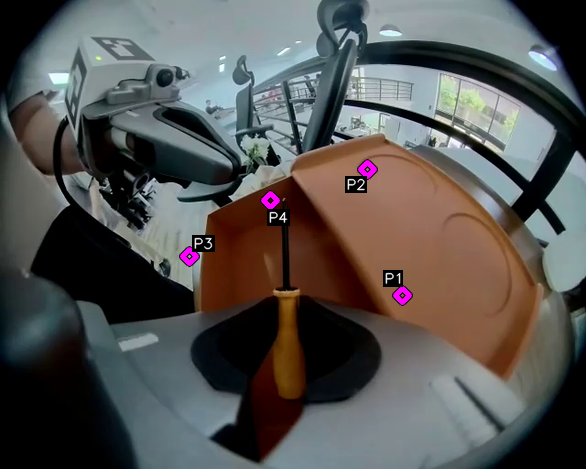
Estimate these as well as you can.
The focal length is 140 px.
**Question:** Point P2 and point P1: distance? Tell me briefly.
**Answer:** The direct distance between point P2 and point P1 works out to 12.0 cm.

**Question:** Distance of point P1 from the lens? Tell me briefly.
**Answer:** The camera is separated from point P1 by 6.6 cm.

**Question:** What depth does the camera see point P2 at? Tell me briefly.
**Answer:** The z-distance from the camera to point P2 is 12.7 cm.

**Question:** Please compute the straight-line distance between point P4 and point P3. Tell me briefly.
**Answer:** The estimated distance from point P3 to point P4 is 167.3 cm.

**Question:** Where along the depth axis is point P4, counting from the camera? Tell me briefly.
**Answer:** Point P4 is at a depth of 17.2 cm.

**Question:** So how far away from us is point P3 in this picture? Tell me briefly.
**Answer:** Along the camera's viewing axis, point P3 is 136.3 cm out.

